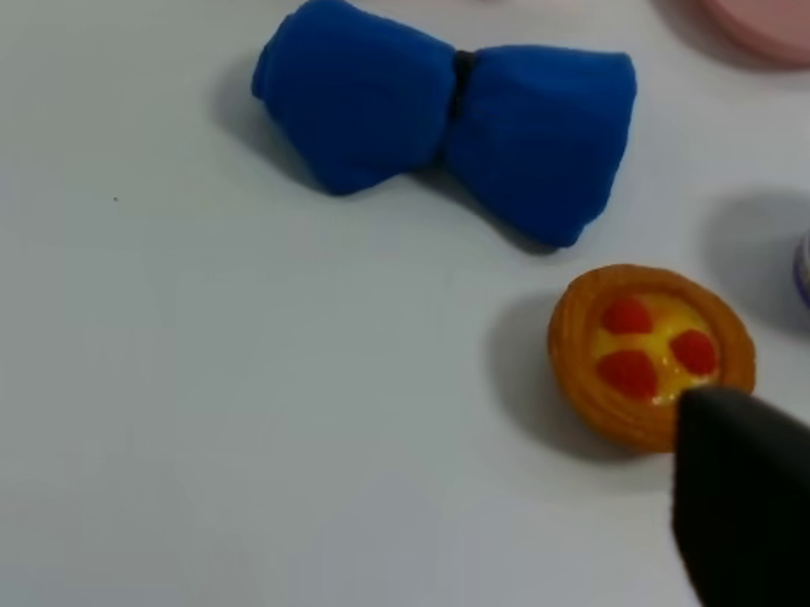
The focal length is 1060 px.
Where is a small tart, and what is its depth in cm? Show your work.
Position in the image: (649, 352)
Opposite edges: (571, 405), (714, 296)
Span in pixels = √((714 − 571)² + (405 − 296)²) = 180 px
Actual span ≈ 7.0 cm
Depth = focal length × actual span / span in pixels = 1060 × 7.0 / 180 = 41.2 cm
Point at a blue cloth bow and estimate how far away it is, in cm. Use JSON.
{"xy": [445, 118], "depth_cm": 45.6}
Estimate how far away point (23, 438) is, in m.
0.413
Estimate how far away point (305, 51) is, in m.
0.460
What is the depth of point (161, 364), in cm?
43.2
